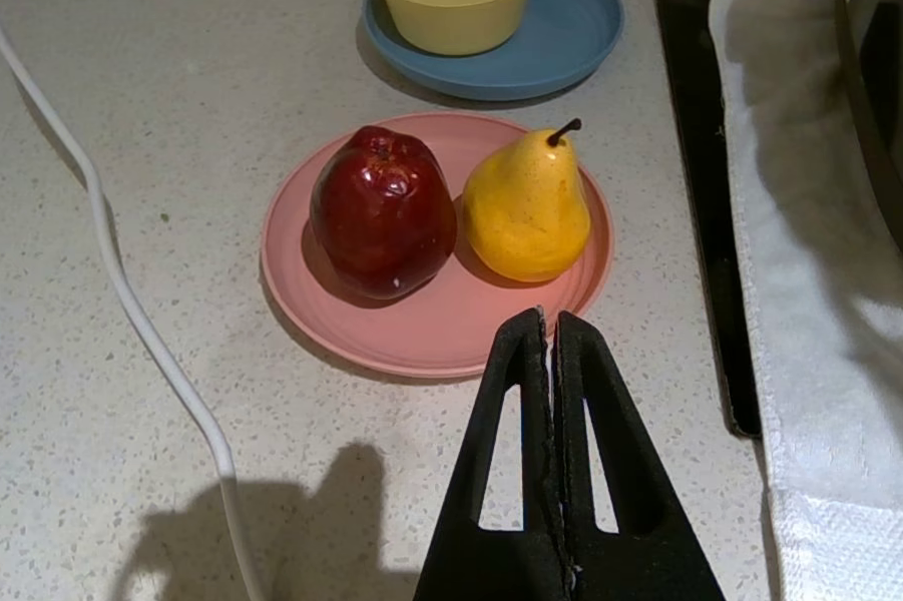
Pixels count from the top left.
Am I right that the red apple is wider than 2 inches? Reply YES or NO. YES
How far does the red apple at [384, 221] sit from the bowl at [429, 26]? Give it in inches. 9.0 inches
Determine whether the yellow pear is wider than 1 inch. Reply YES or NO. YES
